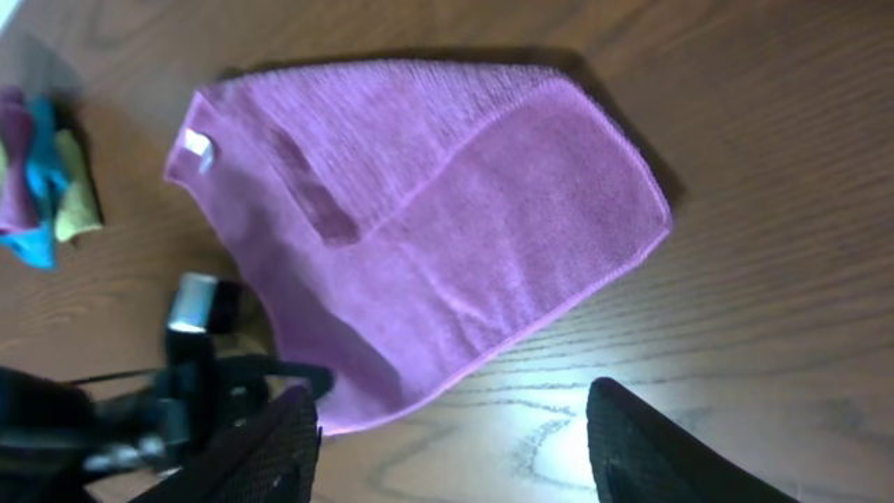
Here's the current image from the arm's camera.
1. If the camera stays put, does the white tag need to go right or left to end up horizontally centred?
right
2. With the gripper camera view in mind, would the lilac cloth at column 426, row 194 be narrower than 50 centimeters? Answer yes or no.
yes
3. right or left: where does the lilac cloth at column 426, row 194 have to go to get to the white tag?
left
